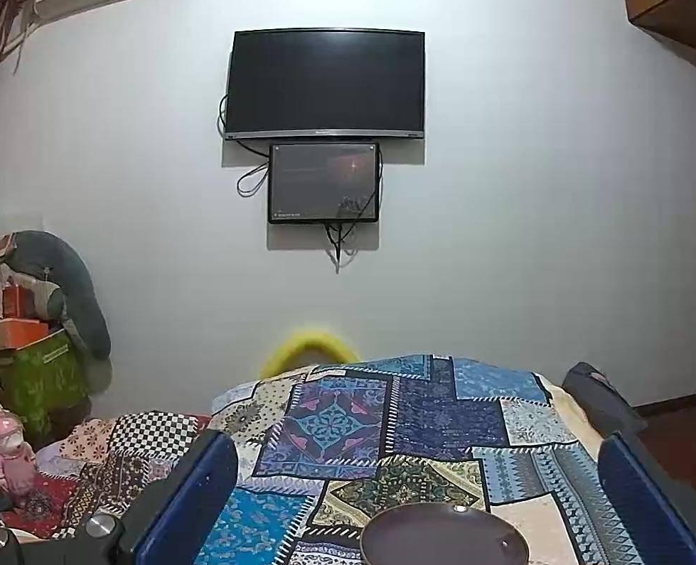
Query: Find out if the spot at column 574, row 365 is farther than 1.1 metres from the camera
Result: yep
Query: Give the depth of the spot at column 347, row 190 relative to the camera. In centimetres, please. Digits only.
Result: 150.6
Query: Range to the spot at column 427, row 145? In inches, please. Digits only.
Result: 62.0
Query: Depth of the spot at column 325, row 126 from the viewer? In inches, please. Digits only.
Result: 58.3
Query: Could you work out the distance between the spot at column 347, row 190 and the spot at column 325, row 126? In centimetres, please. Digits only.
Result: 24.7
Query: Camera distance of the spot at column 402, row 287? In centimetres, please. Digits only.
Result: 163.5
